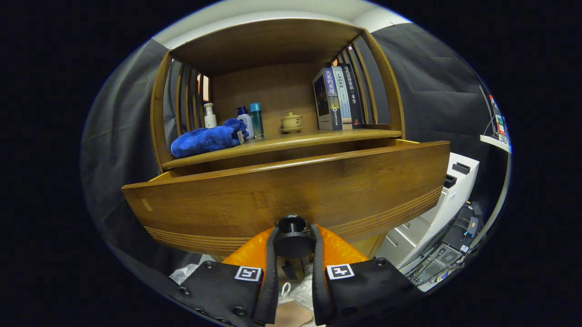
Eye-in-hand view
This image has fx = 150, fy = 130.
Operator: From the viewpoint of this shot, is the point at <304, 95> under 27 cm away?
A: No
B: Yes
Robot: A
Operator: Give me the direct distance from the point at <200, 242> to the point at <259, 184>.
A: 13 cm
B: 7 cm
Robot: A
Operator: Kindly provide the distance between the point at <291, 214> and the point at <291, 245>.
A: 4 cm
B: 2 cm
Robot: A
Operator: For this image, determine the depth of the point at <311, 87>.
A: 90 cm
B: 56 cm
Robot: B
